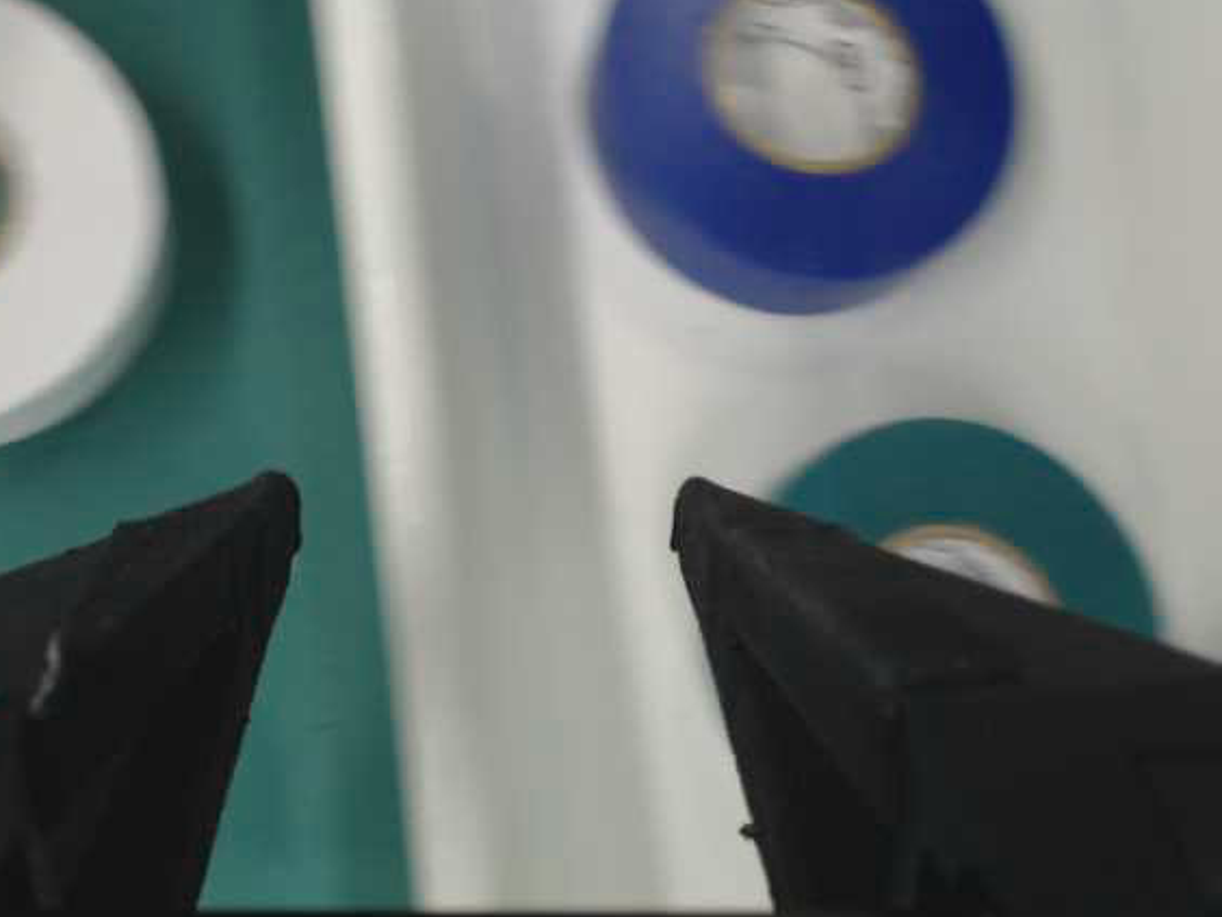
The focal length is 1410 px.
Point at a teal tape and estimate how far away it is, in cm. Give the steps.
Pixel: (973, 508)
Opposite edges: (828, 449), (1138, 555)
Span in the image = √((1138 − 828)² + (555 − 449)²) = 328 px
Physical span ≈ 5.7 cm
Depth = focal length × physical span ÷ span in the image = 1410 × 5.7 ÷ 328 = 24.5 cm
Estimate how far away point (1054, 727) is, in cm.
8.4
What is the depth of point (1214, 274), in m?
0.266
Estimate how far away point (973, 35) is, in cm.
25.0
